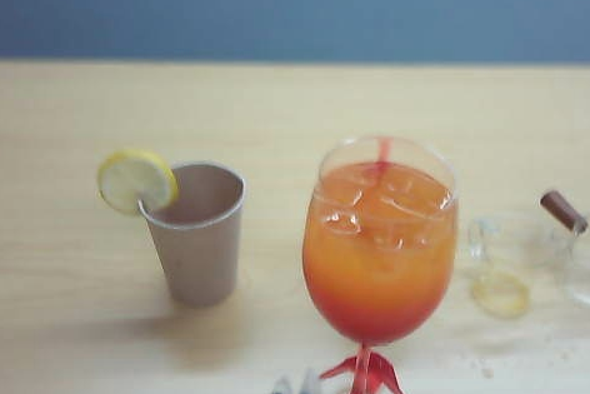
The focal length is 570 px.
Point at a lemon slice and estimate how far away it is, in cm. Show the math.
Location: (131, 175)
Opposite edges: (99, 188), (172, 172)
Size in the image = sqrt((172 - 99)^2 + (188 - 172)^2) = 75 px
Real size: about 5.2 cm
Depth = focal length * real size / size in the image = 570 * 5.2 / 75 = 39.5 cm
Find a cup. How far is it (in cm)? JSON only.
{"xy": [193, 232], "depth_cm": 38.7}
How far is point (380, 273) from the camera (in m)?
0.248
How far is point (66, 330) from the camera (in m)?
0.423
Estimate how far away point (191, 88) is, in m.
0.716
